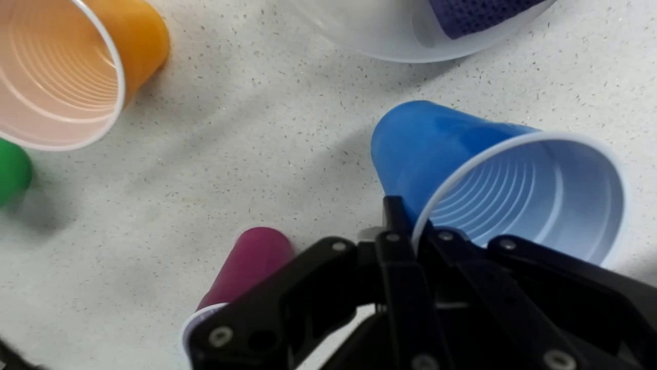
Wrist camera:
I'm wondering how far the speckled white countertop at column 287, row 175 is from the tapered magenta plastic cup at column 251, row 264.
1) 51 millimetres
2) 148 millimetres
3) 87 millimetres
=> 3
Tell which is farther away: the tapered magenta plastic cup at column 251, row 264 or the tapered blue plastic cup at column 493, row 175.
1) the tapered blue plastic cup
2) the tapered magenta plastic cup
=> 2
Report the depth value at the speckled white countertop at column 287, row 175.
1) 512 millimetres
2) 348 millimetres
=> 2
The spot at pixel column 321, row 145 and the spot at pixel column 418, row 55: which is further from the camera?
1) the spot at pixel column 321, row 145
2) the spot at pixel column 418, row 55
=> 1
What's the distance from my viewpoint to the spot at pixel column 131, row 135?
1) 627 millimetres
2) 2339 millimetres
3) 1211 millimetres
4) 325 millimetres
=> 4
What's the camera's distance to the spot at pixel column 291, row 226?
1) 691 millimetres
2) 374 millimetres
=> 2
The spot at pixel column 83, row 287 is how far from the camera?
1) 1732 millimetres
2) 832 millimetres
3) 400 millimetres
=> 3
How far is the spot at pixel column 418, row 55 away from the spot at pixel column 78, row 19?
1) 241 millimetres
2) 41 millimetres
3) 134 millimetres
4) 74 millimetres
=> 1
